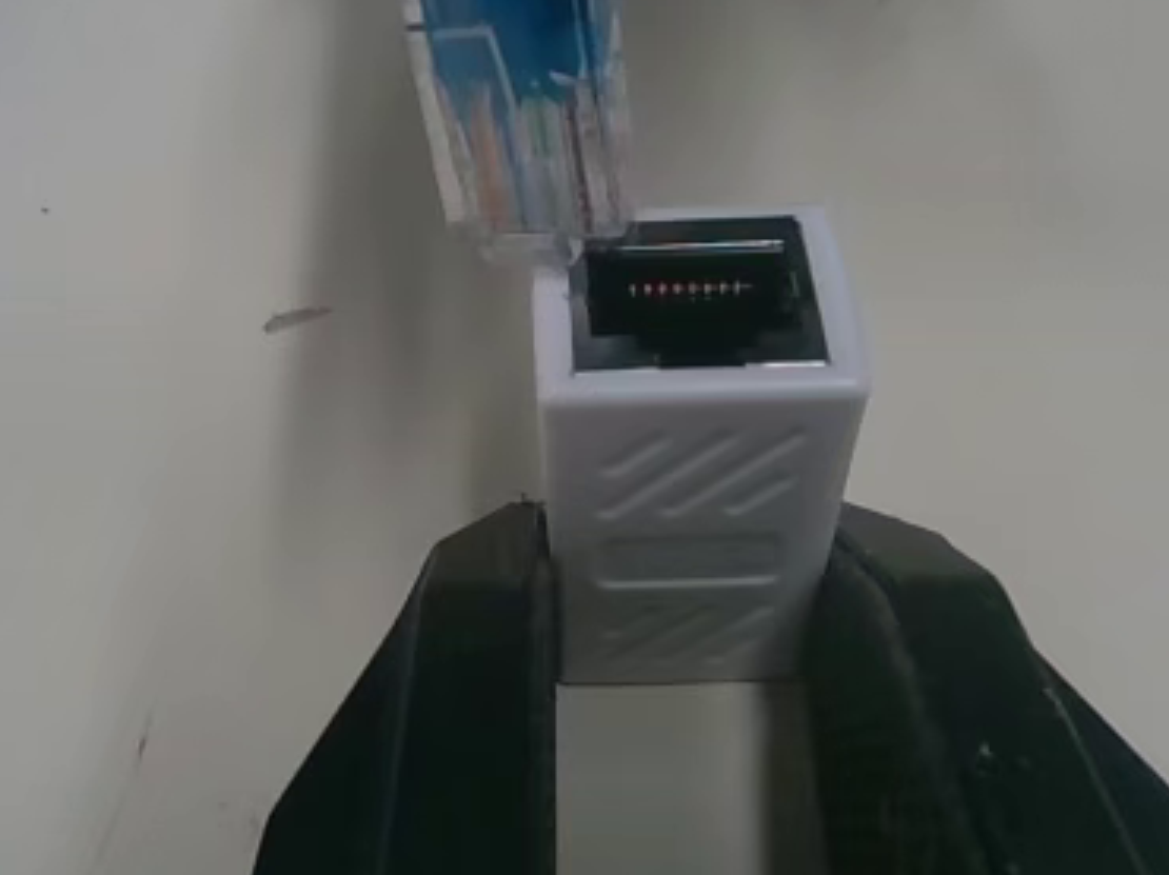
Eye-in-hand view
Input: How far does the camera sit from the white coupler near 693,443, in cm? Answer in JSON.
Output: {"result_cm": 8.1}
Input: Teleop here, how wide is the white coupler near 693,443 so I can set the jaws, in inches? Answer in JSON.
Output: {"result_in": 0.8}
